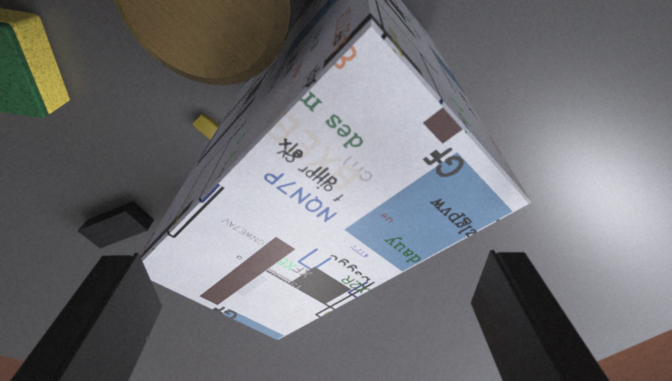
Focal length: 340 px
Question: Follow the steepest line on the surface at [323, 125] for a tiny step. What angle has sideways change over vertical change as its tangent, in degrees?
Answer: 90°

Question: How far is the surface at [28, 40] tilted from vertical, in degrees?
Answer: 0°

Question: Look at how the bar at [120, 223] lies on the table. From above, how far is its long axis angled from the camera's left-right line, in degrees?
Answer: 25°

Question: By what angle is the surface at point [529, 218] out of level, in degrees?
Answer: 0°

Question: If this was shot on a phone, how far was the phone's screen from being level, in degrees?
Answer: 39°

